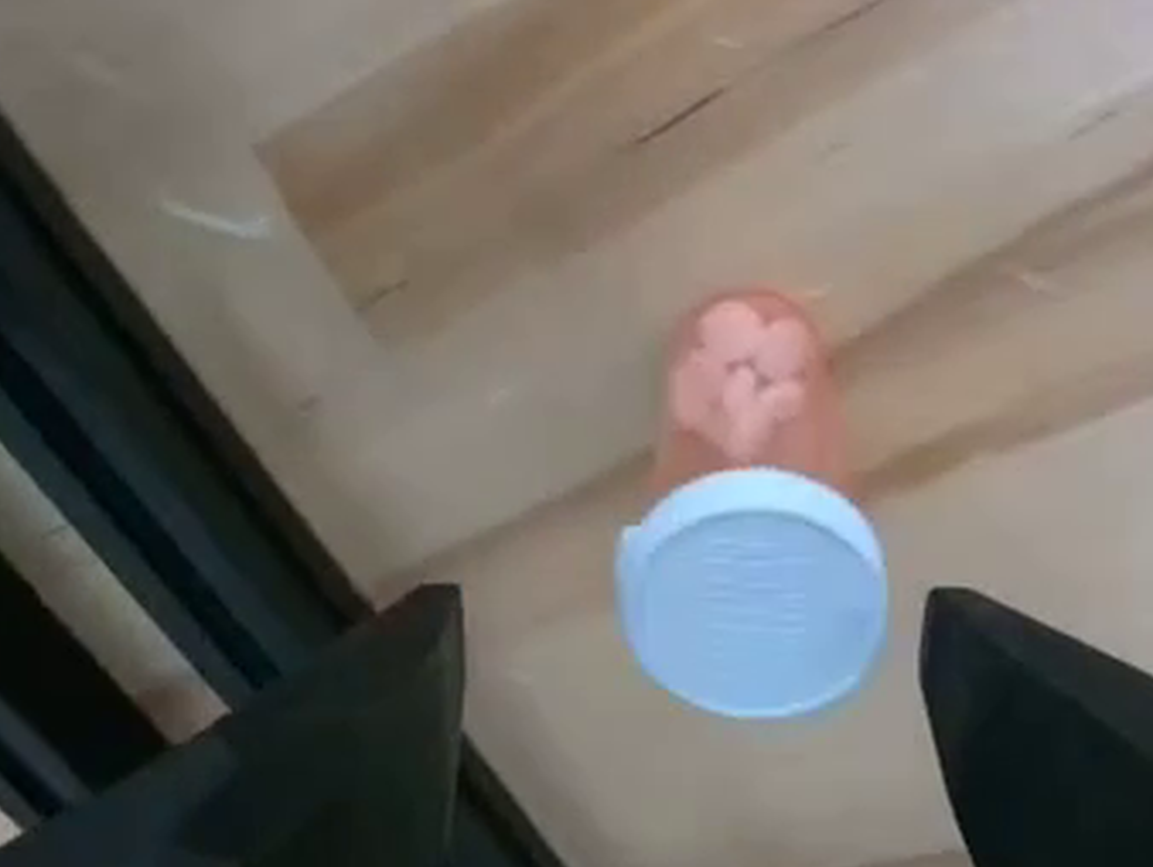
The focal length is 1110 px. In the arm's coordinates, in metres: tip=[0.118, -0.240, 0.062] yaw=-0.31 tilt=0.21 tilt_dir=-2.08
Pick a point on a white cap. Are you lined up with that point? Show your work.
White cap: pixel (748, 561)
Spot straight below the gripper: (696, 574)
Gap right in the picture ~ 0.005 m
Gap up in the picture ~ 0.003 m
Picture right, in the arm's axes = (cos(yaw), sin(yaw)) = (cos(-0.31), sin(-0.31)) = (0.952, -0.305)
Picture up, in the arm's axes = (-sin(yaw), cos(yaw)) = (0.305, 0.952)
Move = gap right * picture right + gap up * picture up = 0.005 * (0.952, -0.305) + 0.003 * (0.305, 0.952) = (0.006, 0.001) m
New position = tip + move = (0.118, -0.240) + (0.006, 0.001) = (0.124, -0.239) m
Distance to move = sqrt(0.006**2 + 0.001**2) = 0.006 m
Lined up (within 0.02 m)? 0.006 < 0.02, so yes
